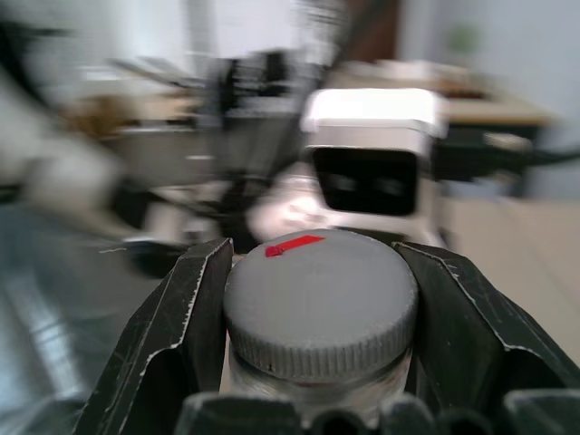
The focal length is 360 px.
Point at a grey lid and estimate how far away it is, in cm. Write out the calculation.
Position in the image: (316, 303)
Opposite edges: (225, 305), (415, 305)
Apparent span = 415 - 225 = 190 px
Real span ≈ 4.2 cm
Depth = focal length * real span / apparent span = 360 * 4.2 / 190 = 8.0 cm
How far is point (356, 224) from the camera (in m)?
0.159
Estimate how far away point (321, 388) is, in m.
0.072
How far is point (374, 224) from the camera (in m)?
0.156
